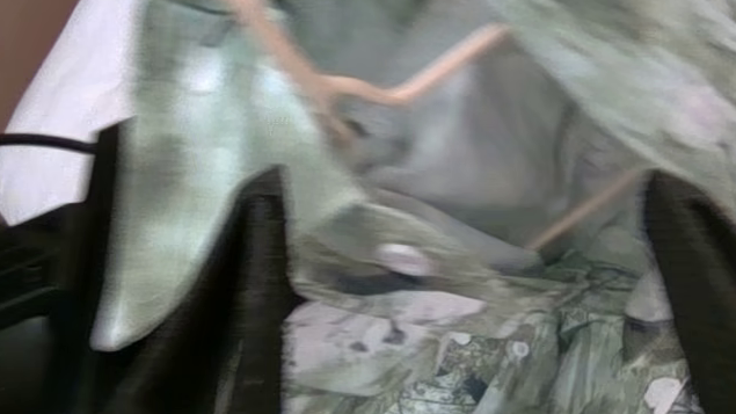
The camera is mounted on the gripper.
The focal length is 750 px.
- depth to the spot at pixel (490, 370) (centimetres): 53.5
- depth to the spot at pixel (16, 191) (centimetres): 84.3
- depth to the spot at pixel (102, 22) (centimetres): 83.4
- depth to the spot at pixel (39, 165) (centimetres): 84.1
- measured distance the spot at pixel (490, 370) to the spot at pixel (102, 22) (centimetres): 57.7
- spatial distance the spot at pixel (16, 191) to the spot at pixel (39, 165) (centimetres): 3.9
